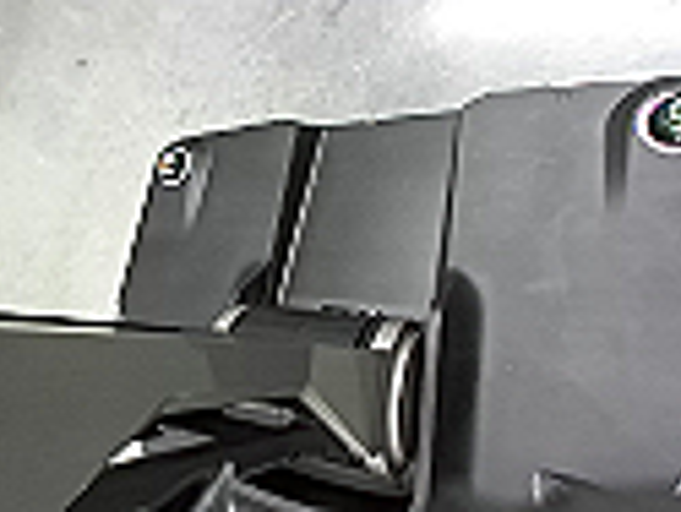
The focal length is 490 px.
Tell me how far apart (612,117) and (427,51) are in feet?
1.514

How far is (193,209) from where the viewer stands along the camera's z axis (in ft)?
2.005

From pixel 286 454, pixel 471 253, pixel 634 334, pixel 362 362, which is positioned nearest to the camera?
pixel 286 454

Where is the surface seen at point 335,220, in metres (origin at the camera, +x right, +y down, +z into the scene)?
(-0.007, -0.040, 0.559)

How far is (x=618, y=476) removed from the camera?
13.91 inches

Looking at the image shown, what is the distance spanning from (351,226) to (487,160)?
159mm

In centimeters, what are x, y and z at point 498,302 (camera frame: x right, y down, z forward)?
(13.0, 3.9, 41.6)

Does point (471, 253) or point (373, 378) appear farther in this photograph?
point (471, 253)

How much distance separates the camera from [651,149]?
0.408m

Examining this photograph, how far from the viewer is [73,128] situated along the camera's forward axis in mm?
1197

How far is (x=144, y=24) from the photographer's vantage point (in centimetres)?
114.9

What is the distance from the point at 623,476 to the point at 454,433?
4.53 inches

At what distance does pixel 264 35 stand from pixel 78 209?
0.594 metres

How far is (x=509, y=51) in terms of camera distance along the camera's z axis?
76.8cm

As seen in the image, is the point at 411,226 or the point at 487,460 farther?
the point at 411,226

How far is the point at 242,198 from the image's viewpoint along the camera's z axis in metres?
0.583

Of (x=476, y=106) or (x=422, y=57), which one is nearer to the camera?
(x=476, y=106)

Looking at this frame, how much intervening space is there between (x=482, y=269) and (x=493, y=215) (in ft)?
0.170

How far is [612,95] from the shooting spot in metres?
0.435

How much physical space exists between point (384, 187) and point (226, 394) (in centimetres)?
36.9

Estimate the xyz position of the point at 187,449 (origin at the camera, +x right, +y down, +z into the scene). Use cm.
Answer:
(-8.2, 10.5, 26.1)

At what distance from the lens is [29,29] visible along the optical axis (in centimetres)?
136.0

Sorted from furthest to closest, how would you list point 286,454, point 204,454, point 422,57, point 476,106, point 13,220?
point 13,220, point 422,57, point 476,106, point 286,454, point 204,454
